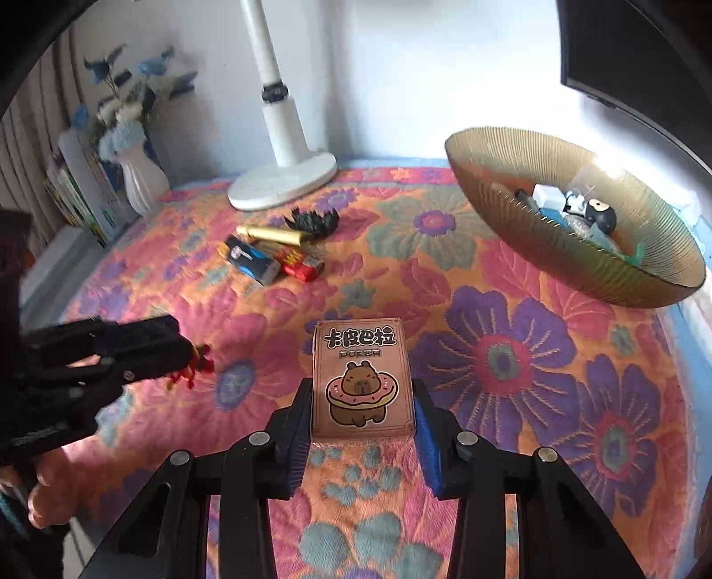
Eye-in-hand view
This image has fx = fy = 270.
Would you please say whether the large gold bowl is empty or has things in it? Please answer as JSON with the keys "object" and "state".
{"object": "large gold bowl", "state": "has things in it"}
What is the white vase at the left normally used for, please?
Holding flowers
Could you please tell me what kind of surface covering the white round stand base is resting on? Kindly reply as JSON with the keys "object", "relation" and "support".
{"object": "white round stand base", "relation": "on", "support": "floral cloth"}
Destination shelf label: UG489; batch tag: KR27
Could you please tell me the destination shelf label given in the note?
The destination shelf label is UG489.
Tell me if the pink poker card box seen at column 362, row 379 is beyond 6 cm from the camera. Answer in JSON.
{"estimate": true}
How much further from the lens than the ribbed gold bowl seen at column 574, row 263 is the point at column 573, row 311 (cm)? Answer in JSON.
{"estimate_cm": 4.0}
